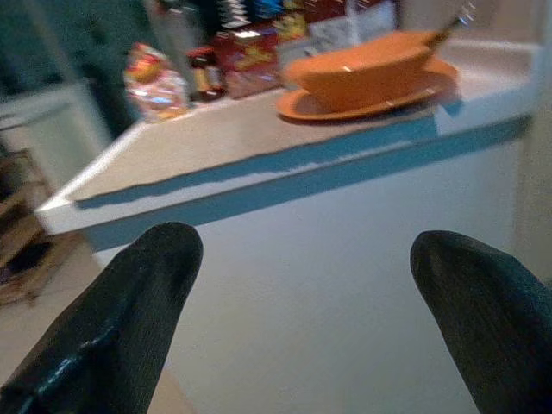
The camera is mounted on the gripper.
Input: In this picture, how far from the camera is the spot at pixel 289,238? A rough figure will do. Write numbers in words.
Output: forty-two centimetres
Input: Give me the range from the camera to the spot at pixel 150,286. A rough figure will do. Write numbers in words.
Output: seven centimetres
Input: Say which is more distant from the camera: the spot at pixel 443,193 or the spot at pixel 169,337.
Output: the spot at pixel 443,193
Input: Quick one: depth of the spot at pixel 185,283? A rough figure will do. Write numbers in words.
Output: nine centimetres
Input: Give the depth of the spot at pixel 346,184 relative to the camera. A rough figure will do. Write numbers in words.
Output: forty centimetres
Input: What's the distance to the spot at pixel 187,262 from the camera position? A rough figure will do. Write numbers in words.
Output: nine centimetres
